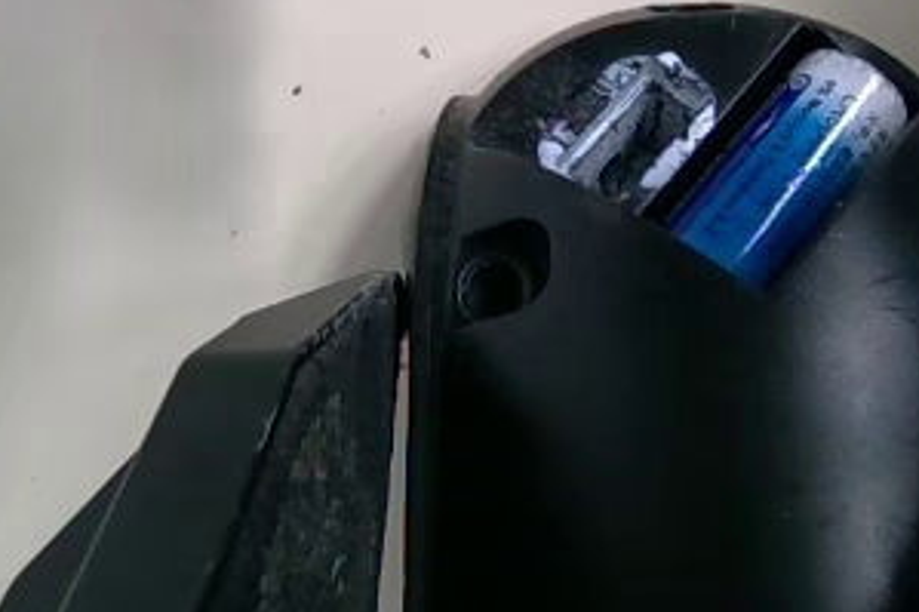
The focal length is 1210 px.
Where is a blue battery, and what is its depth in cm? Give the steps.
Pixel: (788, 167)
Edge pixels: (745, 126), (837, 203)
Size in pixels = √((837 - 745)² + (203 - 126)²) = 120 px
True size ≈ 1.0 cm
Depth = focal length · true size / size in pixels = 1210 · 1.0 / 120 = 10.1 cm
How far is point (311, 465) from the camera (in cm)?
7.3
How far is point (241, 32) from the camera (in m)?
0.127
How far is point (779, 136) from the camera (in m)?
0.103
